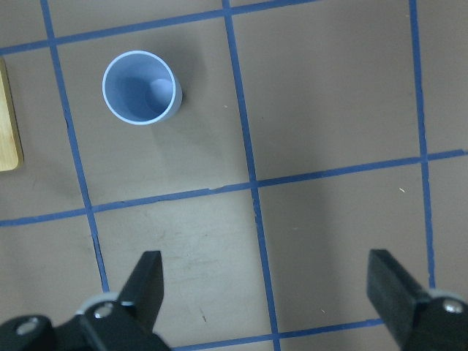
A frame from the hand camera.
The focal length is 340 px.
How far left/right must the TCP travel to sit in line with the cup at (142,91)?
Best guess: 14.9 cm left.
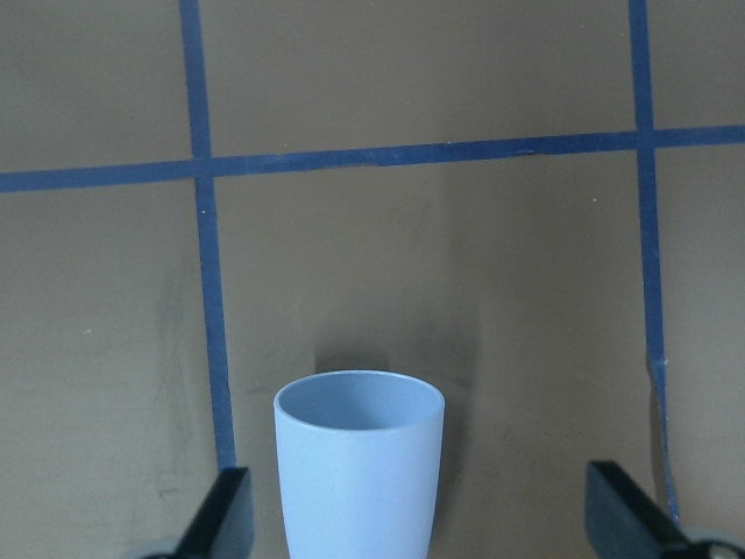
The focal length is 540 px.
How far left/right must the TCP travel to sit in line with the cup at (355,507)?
Best guess: 2.0 cm left.
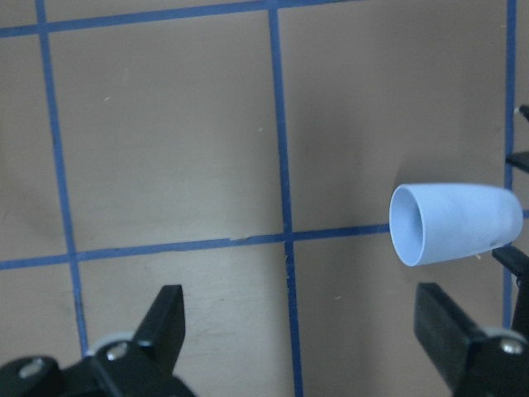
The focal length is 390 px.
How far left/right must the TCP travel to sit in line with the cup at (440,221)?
Best guess: 13.6 cm right.
